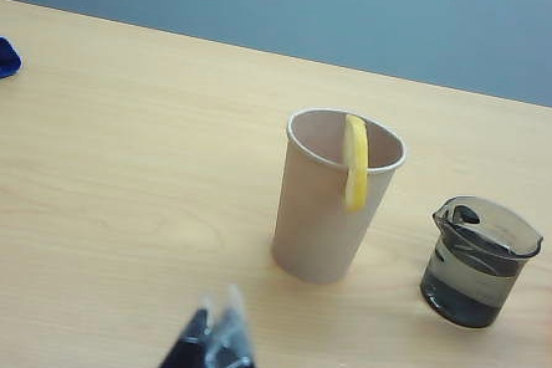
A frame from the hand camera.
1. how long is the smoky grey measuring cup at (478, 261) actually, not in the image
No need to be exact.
Around 0.08 meters long.
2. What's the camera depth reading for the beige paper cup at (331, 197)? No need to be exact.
0.32 meters or so.
